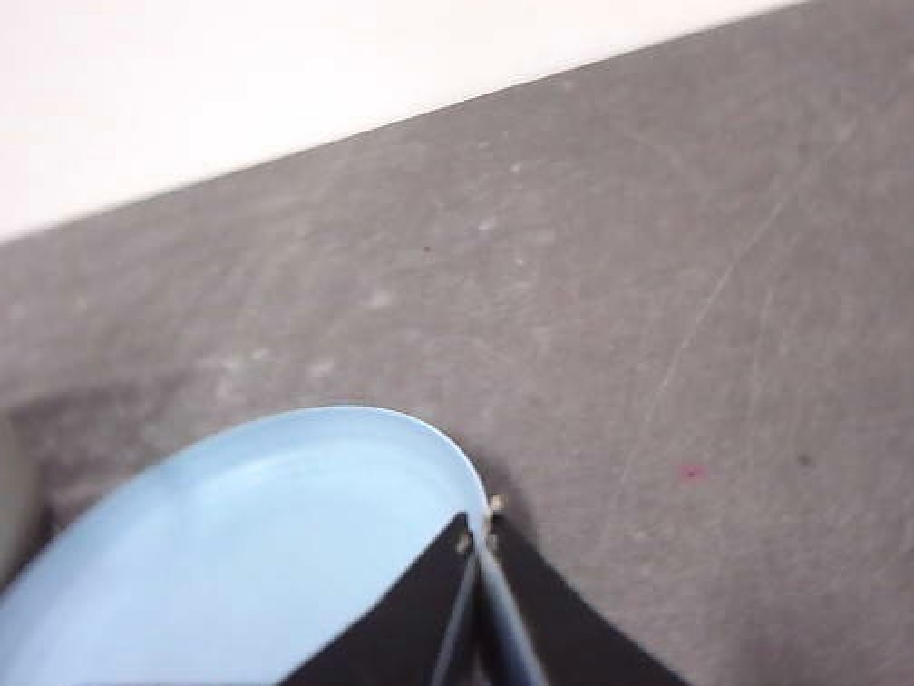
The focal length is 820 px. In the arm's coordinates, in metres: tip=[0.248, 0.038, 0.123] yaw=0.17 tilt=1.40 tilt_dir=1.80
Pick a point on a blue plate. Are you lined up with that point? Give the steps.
Blue plate: at (233, 559)
Where the gripper would land if lowered straight down: below the image
Offset right in the image ≈ -0.135 m
Offset up in the image ≈ 0.138 m
Image right, in the arm's axes = (cos(yaw), sin(yaw)) = (cos(0.17), sin(0.17)) = (0.986, 0.169)
Image up, in the arm's axes = (-sin(yaw), cos(yaw)) = (-0.169, 0.986)
Move = offset right * image right + offset up * image up = -0.135 * (0.986, 0.169) + 0.138 * (-0.169, 0.986) = (-0.156, 0.113) m
Goal = tip + move = (0.248, 0.038) + (-0.156, 0.113) = (0.092, 0.151) m
Length of the move = sqrt((-0.156)^2 + 0.113^2) = 0.193 m
Lined up (within 0.02 m)? 0.193 >= 0.02, so no
